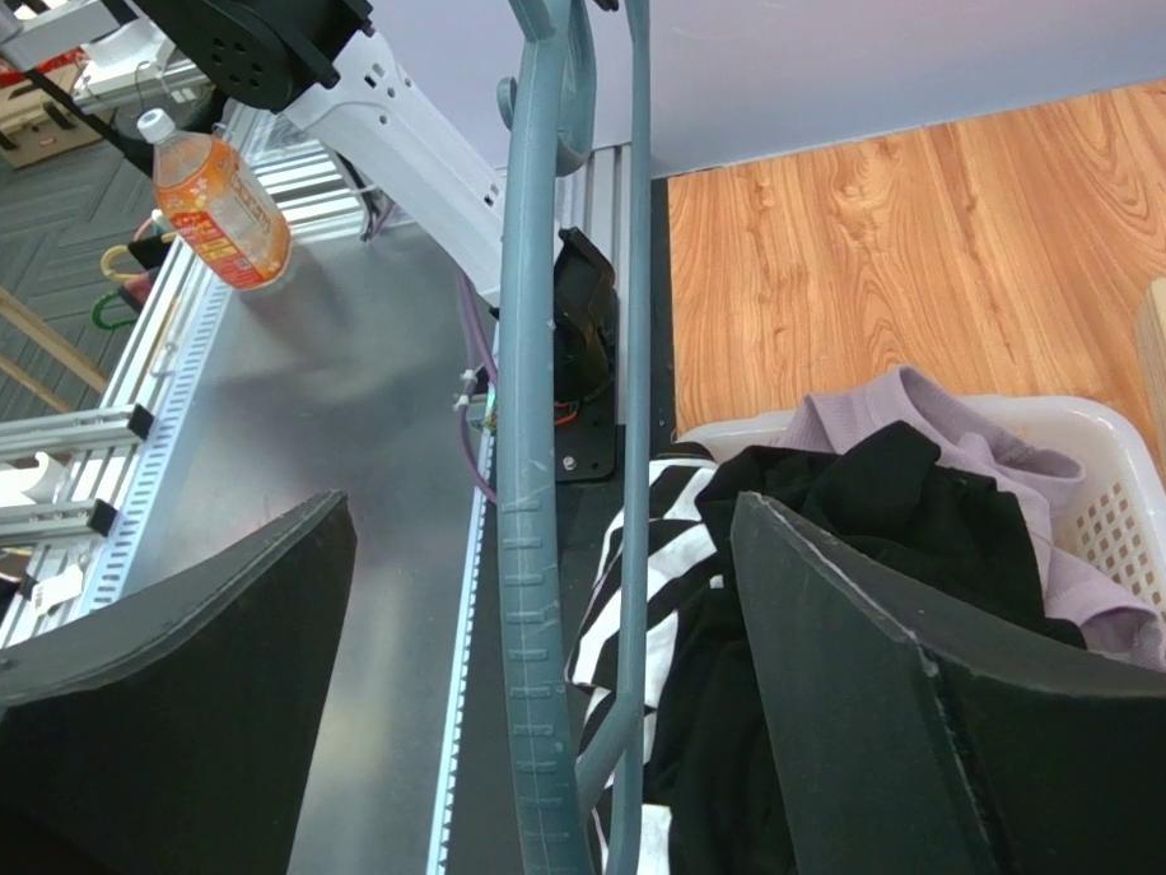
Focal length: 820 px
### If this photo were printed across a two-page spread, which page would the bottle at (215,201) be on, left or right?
left

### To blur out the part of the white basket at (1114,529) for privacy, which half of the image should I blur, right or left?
right

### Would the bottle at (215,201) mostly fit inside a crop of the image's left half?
yes

